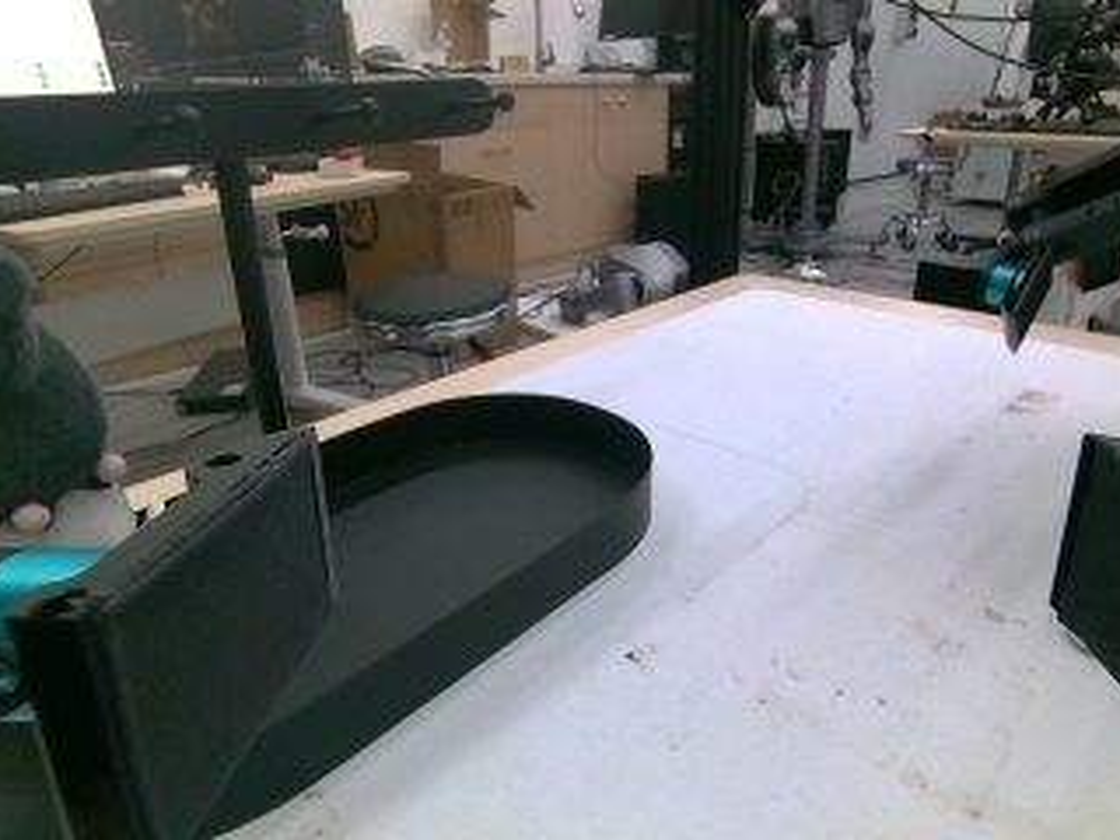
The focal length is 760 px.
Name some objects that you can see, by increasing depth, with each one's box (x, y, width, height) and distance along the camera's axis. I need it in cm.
black oval tray: [203, 396, 448, 437], 36.3 cm
round black stool: [354, 273, 160, 105], 136.2 cm
cardboard box: [336, 144, 196, 202], 221.7 cm
wooden cabinet: [434, 74, 245, 210], 328.4 cm
black computer tower: [634, 172, 62, 90], 336.2 cm
black computer tower: [658, 35, 38, 39], 361.0 cm
black computer tower: [752, 130, 98, 98], 378.9 cm

